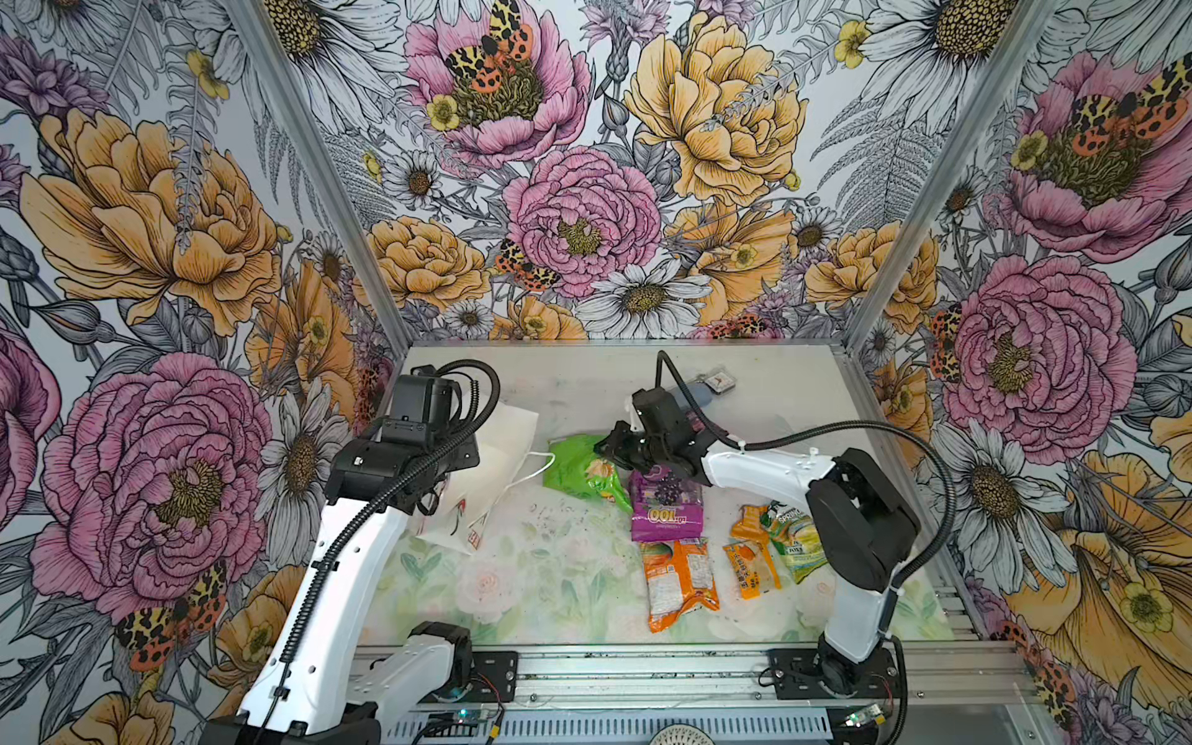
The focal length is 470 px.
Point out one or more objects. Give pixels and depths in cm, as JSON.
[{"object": "orange white snack packet", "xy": [680, 578], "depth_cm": 81.5}, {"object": "small white tag card", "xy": [719, 382], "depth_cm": 112.5}, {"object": "small orange snack packet", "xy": [751, 560], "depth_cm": 86.2}]
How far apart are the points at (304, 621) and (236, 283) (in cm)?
55.7
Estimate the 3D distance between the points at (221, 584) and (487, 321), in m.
0.74
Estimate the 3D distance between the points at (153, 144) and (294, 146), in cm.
28.5
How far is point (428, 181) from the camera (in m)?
0.93
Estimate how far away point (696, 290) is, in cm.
114.9
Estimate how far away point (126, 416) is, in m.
0.55
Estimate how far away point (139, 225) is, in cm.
56.1
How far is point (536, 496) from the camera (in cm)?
95.3
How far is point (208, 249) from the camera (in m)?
0.65
